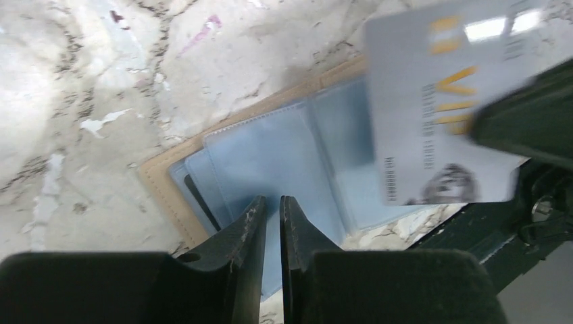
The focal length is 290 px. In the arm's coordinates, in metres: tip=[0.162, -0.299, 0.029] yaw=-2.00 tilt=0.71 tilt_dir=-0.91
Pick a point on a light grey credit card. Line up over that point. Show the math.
Light grey credit card: at (448, 50)
Where the gripper would land: (268, 195)
Offset right in the image ≈ 0.048 m
Offset up in the image ≈ 0.069 m
Image right, in the arm's axes = (cos(yaw), sin(yaw)) = (cos(-2.00), sin(-2.00)) = (-0.416, -0.909)
Image up, in the arm's axes = (-sin(yaw), cos(yaw)) = (0.909, -0.416)
Move = offset right × image right + offset up × image up = 0.048 × (-0.416, -0.909) + 0.069 × (0.909, -0.416) = (0.043, -0.072) m
New position = tip + move = (0.162, -0.299) + (0.043, -0.072) = (0.205, -0.371) m
Length of the move = √(0.043² + (-0.072)²) = 0.084 m
Already lined up (within 0.02 m)? 0.084 ≥ 0.02, so no
